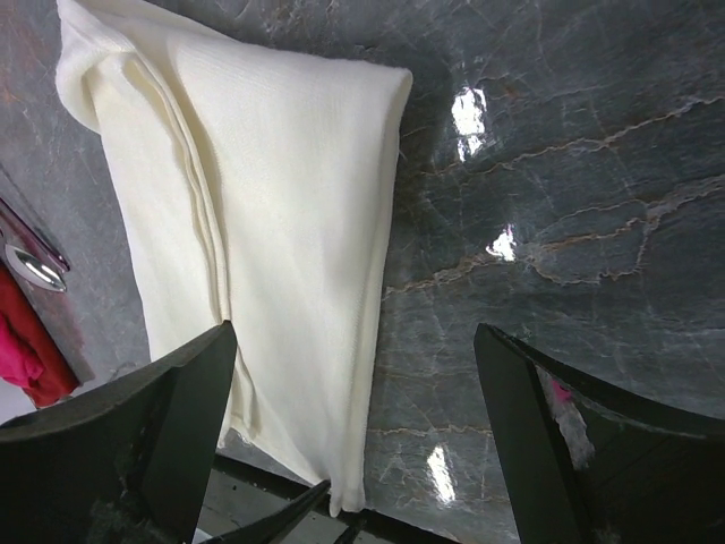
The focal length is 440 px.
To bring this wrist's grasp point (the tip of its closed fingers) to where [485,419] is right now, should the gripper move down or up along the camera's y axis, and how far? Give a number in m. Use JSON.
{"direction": "down", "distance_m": 0.039}

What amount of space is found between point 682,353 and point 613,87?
0.250 ft

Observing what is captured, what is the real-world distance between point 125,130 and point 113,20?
47 millimetres

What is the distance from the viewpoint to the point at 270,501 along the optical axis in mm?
339

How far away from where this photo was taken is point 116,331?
1.227 feet

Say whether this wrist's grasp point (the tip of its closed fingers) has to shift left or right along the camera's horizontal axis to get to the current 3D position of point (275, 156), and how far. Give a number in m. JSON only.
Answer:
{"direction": "left", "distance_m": 0.029}

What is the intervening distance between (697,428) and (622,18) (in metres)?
0.090

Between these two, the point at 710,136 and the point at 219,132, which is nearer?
the point at 710,136

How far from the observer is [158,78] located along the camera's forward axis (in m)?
0.168

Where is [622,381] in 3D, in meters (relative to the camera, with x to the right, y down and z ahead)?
(0.082, 0.034, 0.138)

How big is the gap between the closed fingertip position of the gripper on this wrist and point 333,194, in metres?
0.050

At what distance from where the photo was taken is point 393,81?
12.6 centimetres

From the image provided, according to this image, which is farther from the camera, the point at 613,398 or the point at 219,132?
the point at 219,132

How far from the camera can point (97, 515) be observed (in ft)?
0.236

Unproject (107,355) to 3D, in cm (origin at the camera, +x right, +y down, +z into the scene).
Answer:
(-24.0, 7.8, 41.7)

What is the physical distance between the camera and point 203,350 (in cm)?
11.9

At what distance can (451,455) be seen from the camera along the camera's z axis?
19.9 centimetres

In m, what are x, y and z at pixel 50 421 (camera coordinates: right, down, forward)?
(-0.052, 0.025, 0.073)

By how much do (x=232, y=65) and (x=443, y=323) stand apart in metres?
0.120

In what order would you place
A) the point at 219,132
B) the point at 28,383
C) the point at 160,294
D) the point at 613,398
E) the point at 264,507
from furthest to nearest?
the point at 28,383
the point at 264,507
the point at 160,294
the point at 219,132
the point at 613,398

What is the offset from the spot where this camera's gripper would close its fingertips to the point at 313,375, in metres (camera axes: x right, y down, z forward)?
(-0.021, 0.030, 0.068)

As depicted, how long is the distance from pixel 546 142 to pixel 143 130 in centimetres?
16.5

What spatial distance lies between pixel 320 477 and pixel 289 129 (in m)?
0.204

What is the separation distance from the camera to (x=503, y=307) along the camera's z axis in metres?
0.151

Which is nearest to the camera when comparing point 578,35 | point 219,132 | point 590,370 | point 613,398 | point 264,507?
point 613,398

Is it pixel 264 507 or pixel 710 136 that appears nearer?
pixel 710 136

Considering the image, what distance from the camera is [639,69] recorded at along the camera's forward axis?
10.3cm
